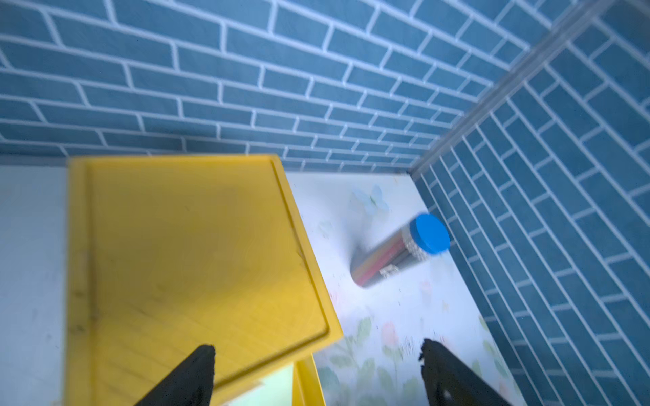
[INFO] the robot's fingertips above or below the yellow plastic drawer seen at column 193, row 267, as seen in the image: below
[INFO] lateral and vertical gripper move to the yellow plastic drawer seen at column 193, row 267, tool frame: left: 10.1cm, down: 3.0cm
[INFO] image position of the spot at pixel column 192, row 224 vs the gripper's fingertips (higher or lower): higher
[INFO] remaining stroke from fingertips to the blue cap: 24.0cm
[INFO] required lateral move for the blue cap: right
